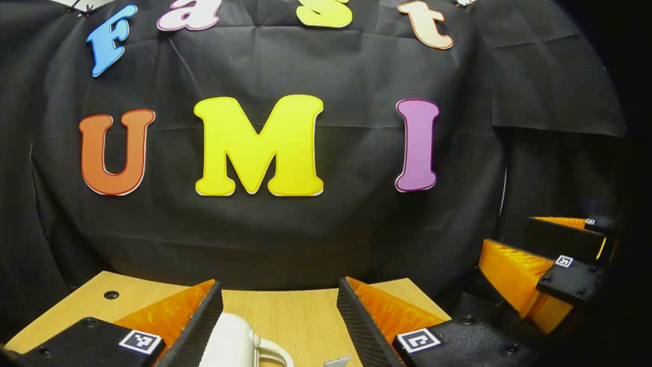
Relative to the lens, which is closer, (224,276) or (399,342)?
(399,342)

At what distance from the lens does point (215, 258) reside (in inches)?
21.96

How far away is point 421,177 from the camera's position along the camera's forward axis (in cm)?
63.0

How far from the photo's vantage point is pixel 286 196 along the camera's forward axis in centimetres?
58.0

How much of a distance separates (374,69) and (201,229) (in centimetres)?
69.7

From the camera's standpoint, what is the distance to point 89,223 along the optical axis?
0.460m

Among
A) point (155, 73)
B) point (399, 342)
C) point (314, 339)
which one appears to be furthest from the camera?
point (155, 73)

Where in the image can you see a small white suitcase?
(231, 362)

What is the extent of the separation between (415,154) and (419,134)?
6.6 cm

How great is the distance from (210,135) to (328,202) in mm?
359

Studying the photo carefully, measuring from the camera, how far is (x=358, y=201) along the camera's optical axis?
0.613 meters

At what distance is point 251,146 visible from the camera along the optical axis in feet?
1.820

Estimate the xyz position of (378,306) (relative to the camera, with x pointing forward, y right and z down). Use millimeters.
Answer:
(103, 29, 70)

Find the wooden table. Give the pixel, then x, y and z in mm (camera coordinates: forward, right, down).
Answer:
(287, 317), at (501, -82, 381)

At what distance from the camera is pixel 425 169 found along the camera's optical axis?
63.0cm

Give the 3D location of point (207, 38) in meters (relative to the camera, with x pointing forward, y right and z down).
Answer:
(0.500, -0.320, -0.483)

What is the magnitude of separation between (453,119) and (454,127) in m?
0.027

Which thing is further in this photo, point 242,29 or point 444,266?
point 444,266

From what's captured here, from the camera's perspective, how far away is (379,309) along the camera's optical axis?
100 mm
